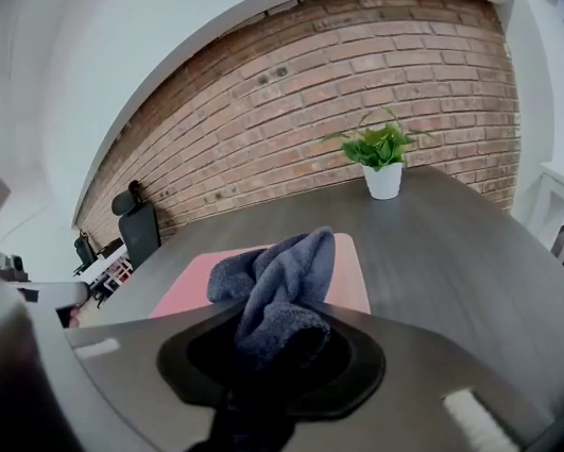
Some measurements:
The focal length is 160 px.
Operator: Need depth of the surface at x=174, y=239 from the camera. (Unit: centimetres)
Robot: 69.9 centimeters.
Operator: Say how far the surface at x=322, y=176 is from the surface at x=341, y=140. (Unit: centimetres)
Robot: 14.5 centimeters.
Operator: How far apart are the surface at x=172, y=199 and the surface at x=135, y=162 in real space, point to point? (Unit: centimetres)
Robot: 36.8 centimeters.
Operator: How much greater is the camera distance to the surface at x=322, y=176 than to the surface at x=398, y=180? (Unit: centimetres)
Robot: 23.1 centimeters.
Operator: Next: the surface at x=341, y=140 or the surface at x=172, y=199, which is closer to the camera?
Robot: The surface at x=341, y=140.
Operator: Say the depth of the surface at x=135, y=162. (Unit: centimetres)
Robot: 73.5 centimeters.
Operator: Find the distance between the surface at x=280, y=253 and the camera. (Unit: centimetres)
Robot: 12.1 centimeters.
